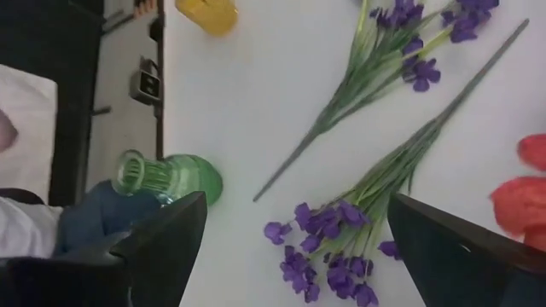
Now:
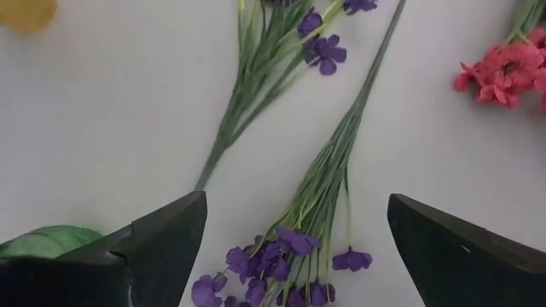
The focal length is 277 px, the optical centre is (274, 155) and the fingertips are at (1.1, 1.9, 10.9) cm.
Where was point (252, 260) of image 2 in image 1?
[313, 217]
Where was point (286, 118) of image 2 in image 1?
[373, 121]
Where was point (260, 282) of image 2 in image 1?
[315, 237]
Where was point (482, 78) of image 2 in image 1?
out of view
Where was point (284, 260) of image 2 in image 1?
[338, 225]
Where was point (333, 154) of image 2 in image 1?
[404, 157]
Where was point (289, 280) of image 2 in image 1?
[337, 246]
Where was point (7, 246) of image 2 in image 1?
[174, 157]
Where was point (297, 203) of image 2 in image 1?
[361, 187]
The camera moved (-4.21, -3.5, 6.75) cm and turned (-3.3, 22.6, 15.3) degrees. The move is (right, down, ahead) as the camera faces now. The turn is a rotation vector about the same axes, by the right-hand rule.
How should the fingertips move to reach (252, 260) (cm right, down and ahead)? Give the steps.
In image 1: (313, 217)
Lens distortion: small
With the camera's turn undone = (313, 217) rotated by (3.3, -22.6, -15.3) degrees = (217, 203)
Parallax in y = 203 - 260 = -57 px
Pixels from centre = 203 - 155 = 48 px
Depth = (focal length * move down - pixels from centre * move ahead) / parallax = (277 * (-3.5) - 48 * 6.75) / (-57) = (-969.5 - 324) / (-57) = -1293.5 / (-57) = 22.7 cm
Right of the camera = (x - centre x) * depth / focal length = (252 - 274) * 22.7 / 277 = -1.8 cm
Down from the camera = (y - centre y) * depth / focal length = (260 - 155) * 22.7 / 277 = 8.6 cm
From the fingertips = (right, down, depth) - fingertips = (-1.8, 8.6, 22.7) - (1.1, 1.9, 10.9) = (-2.9, 6.7, 11.8) cm
Between the fingers? no
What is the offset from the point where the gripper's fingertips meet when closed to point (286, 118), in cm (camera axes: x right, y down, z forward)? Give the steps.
In image 1: (373, 121)
Lens distortion: small
With the camera's turn undone = (373, 121) rotated by (3.3, -22.6, -15.3) degrees = (248, 97)
Parallax in x = 248 - 286 = -38 px
Pixels from centre = 248 - 274 = -26 px
Depth = (focal length * move right - pixels from centre * move ahead) / parallax = (277 * (-4.21) - (-26) * 6.75) / (-38) = (-1166.17 - (-175.5)) / (-38) = -990.67 / (-38) = 26.1 cm
Right of the camera = (x - centre x) * depth / focal length = (286 - 274) * 26.1 / 277 = 1.1 cm
Down from the camera = (y - centre y) * depth / focal length = (118 - 155) * 26.1 / 277 = -3.5 cm
From the fingertips = (right, down, depth) - fingertips = (1.1, -3.5, 26.1) - (1.1, 1.9, 10.9) = (0.0, -5.4, 15.2) cm
Between the fingers? no
